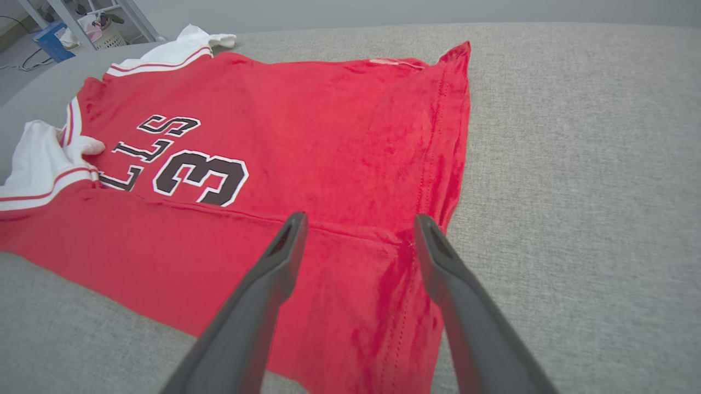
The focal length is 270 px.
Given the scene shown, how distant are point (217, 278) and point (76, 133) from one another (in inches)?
10.57

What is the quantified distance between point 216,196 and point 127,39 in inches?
69.54

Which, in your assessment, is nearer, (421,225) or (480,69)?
(421,225)

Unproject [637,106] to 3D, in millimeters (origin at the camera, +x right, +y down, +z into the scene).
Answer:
(207, -64, 183)

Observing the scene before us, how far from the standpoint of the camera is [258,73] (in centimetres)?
27.3

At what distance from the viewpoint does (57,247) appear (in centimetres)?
20.4

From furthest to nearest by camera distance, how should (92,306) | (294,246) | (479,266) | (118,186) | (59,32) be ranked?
(59,32), (118,186), (92,306), (479,266), (294,246)

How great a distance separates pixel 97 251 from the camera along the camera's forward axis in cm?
19.5

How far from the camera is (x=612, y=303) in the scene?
0.418 ft

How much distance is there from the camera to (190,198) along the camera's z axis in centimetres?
20.1

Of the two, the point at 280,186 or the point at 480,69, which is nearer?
the point at 280,186

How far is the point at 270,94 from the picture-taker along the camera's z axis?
0.825ft

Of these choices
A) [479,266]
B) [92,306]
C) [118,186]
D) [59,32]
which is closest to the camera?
[479,266]

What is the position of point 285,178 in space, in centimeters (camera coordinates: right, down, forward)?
(-4.6, -1.3, 19.6)

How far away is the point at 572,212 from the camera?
15.2 centimetres

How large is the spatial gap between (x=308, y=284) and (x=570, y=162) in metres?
0.180

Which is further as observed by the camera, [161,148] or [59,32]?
[59,32]

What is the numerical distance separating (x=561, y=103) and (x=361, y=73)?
0.160 meters

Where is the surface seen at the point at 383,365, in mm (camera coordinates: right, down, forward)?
(17, 81, 127)

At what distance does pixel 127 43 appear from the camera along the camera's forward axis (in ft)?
4.434

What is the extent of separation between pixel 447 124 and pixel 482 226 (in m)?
0.078

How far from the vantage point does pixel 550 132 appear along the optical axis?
18.2 cm

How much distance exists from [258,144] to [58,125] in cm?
29.6
